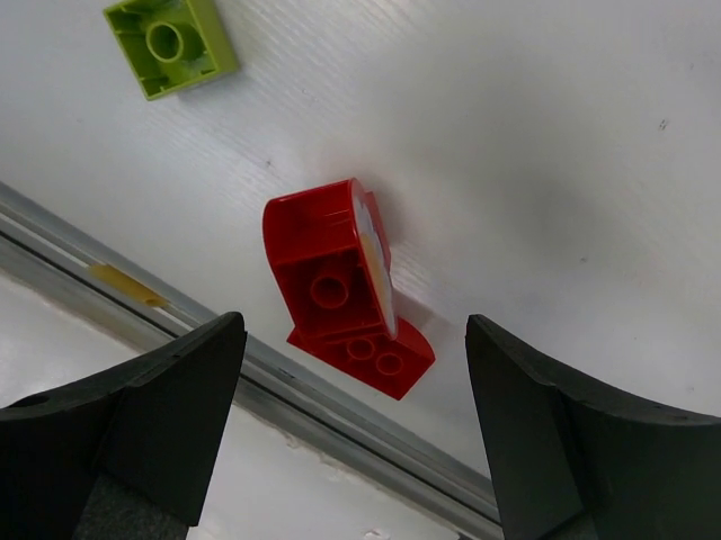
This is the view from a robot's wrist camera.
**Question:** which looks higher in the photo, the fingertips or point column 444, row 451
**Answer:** the fingertips

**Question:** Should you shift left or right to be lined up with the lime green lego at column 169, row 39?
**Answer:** left

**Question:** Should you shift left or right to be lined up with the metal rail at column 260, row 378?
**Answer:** left

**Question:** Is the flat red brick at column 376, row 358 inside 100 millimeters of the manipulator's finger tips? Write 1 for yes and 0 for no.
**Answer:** 1

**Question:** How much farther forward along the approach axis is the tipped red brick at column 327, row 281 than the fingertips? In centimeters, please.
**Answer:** ~1.5 centimeters

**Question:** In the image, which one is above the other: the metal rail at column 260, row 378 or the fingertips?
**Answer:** the fingertips

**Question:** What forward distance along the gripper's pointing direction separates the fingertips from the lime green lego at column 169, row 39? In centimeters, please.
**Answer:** ~8.5 centimeters

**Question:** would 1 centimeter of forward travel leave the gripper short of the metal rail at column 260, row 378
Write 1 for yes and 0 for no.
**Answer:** 1

